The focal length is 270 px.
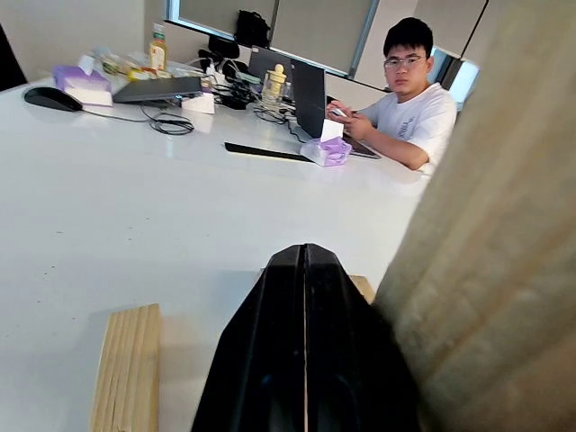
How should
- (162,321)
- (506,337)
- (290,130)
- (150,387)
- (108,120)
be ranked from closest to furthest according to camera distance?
(506,337), (150,387), (162,321), (108,120), (290,130)

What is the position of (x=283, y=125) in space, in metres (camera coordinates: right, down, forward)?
(-0.054, -0.424, 1.066)

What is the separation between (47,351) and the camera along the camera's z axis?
187 mm

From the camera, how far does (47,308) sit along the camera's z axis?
0.698 ft

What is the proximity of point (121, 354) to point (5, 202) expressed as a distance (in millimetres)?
259

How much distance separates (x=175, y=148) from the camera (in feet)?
1.86

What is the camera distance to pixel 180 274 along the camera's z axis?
0.28 m

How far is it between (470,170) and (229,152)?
63.2 cm

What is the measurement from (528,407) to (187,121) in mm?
857

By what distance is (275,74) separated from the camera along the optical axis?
1150 mm

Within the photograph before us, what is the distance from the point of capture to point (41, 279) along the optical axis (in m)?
0.23

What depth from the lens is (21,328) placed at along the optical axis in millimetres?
194

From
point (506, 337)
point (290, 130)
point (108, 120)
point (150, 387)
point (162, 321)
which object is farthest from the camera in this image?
point (290, 130)

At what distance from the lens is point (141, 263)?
0.28m

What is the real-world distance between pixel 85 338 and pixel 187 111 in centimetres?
80.3

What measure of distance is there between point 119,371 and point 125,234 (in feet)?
0.59

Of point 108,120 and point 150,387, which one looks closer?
point 150,387

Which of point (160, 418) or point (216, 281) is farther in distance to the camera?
point (216, 281)

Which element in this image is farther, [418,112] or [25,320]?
[418,112]

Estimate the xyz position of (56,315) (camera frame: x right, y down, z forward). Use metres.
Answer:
(-0.186, 0.063, 0.211)

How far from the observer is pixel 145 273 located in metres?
0.27

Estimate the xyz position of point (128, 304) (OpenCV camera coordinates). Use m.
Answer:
(-0.146, 0.061, 0.236)

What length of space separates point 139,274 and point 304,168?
50.5 cm
